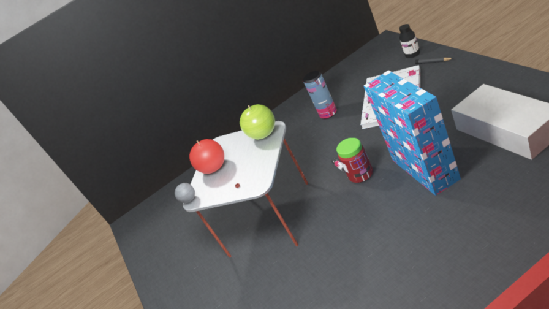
Q: camera to the marker located at (432,60) distance pls
Options: 146.6 centimetres | 69.9 centimetres
A: 146.6 centimetres
Q: For this image, determine the depth of the ball located at (184,192).
Options: 187.3 centimetres | 108.9 centimetres
A: 108.9 centimetres
Q: Which would the camera see as farther away: the bottle located at (408,41) or the spot at pixel (296,242)?
Options: the spot at pixel (296,242) | the bottle located at (408,41)
A: the bottle located at (408,41)
Q: How far away does the spot at pixel (369,300) sit from the point where this was shot?
Options: 96.6 centimetres | 172.2 centimetres | 307.0 centimetres
A: 96.6 centimetres
Q: Guess how far the box located at (413,130) is from the lens.
Options: 798.5 centimetres | 99.4 centimetres | 199.1 centimetres | 398.7 centimetres
A: 99.4 centimetres
Q: What's the depth of the spot at pixel (260,111) in this frame?
Options: 35.1 centimetres | 63.4 centimetres | 114.6 centimetres | 19.4 centimetres
A: 114.6 centimetres
Q: Give the depth of the spot at pixel (272,155) relative to the camera.
Options: 111.9 centimetres | 73.1 centimetres
A: 111.9 centimetres
Q: Which would the camera see as farther away: the spot at pixel (508,106) or the spot at pixel (276,201)?
Options: the spot at pixel (508,106) | the spot at pixel (276,201)
A: the spot at pixel (276,201)
